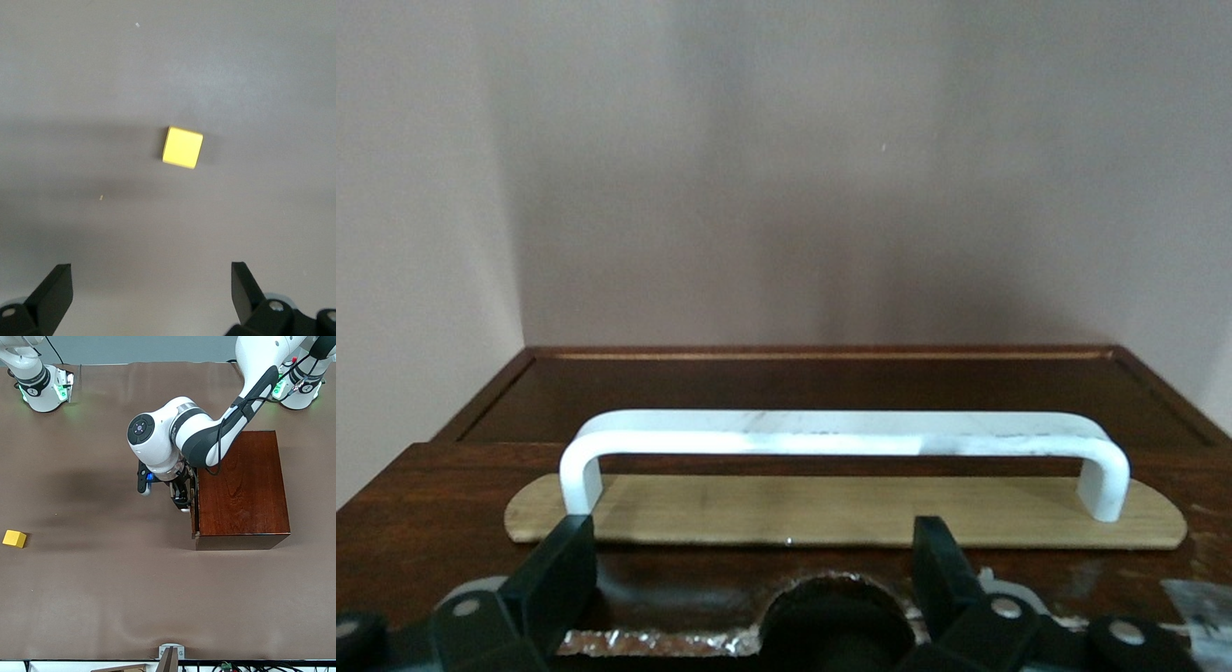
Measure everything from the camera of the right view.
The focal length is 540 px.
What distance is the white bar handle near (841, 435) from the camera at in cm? 14.9
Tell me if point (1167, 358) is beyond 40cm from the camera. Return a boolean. False
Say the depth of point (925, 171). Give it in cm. 26.7
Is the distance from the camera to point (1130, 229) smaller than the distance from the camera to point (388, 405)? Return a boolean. True
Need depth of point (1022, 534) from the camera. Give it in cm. 16.4
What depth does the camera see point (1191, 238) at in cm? 27.9
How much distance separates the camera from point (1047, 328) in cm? 30.4
